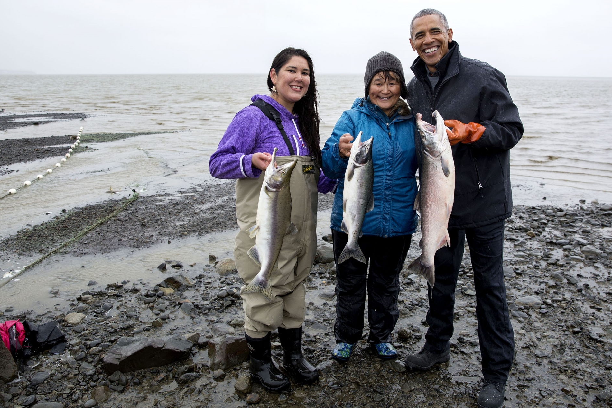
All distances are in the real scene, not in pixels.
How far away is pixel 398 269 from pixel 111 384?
277cm

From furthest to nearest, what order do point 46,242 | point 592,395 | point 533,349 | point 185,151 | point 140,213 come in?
point 185,151 > point 140,213 > point 46,242 > point 533,349 > point 592,395

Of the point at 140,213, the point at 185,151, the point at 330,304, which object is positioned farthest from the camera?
the point at 185,151

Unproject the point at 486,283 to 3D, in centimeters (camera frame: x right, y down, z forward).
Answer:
(152, 66, 356)

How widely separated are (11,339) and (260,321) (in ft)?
7.86

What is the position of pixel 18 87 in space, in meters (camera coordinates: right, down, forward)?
(-48.84, -19.90, 74.83)

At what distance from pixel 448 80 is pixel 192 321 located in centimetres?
367

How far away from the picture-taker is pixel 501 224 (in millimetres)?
3521

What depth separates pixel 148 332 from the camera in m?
4.68

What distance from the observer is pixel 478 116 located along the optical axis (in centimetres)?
349

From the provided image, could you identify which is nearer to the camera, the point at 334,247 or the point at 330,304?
the point at 334,247

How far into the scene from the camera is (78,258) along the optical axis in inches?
256

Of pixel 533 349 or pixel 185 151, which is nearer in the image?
pixel 533 349

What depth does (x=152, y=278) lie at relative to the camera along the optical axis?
5.91 m

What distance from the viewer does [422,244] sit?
361cm

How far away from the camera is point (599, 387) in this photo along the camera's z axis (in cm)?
372

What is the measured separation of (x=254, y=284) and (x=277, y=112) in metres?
1.48

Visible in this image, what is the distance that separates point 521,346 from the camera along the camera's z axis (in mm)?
4383

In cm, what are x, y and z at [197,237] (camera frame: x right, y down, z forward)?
(-183, 56, 741)

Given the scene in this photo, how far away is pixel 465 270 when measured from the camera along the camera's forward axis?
20.2ft

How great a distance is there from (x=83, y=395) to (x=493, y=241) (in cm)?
368

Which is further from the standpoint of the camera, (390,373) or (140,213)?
(140,213)

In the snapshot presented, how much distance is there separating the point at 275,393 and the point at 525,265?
4.39 m
